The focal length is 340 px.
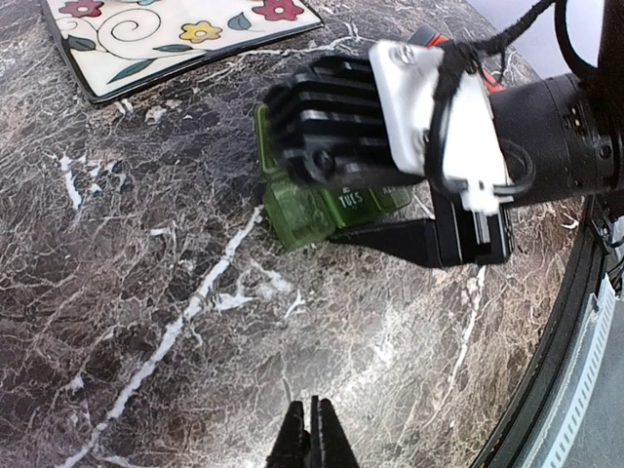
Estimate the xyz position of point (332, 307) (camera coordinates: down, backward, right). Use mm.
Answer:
(42, -191, 17)

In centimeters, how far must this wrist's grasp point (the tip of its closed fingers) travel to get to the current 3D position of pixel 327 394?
8.7

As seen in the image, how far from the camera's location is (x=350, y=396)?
176 millimetres

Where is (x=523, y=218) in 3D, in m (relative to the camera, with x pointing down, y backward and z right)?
(-0.017, -0.282, 0.217)

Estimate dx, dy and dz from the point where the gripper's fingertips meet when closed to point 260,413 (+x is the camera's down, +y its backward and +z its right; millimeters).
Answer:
(39, -65, -25)

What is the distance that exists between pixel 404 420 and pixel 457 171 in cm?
16.3

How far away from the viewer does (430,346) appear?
0.664ft

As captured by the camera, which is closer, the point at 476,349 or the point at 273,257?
the point at 273,257

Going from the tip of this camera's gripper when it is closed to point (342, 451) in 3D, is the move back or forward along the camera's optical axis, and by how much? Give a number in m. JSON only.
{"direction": "back", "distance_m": 0.029}

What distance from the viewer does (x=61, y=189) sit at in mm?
160

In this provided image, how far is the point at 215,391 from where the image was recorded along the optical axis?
6.11 inches

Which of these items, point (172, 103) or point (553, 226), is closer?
point (172, 103)

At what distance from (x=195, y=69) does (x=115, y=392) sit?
0.709 ft

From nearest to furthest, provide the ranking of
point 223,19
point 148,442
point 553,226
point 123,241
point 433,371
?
point 148,442
point 123,241
point 433,371
point 223,19
point 553,226

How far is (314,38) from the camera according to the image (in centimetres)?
26.9

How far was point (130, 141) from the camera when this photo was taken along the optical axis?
18.4cm

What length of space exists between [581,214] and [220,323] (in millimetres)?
456

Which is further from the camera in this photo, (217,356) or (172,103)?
(172,103)

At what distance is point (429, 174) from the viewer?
0.08 metres

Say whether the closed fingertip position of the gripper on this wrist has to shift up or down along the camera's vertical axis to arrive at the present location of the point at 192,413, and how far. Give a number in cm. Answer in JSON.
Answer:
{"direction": "down", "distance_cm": 3.6}

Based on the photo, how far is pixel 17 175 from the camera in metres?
0.15

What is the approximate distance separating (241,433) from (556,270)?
32.8 centimetres

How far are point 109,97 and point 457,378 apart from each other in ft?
0.96

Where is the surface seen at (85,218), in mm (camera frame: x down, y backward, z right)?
(-9, -160, -122)

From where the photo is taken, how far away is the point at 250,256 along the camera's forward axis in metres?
0.18

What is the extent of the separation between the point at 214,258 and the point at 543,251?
0.31 metres

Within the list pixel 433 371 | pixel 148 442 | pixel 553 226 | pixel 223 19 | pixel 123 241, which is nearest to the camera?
pixel 148 442
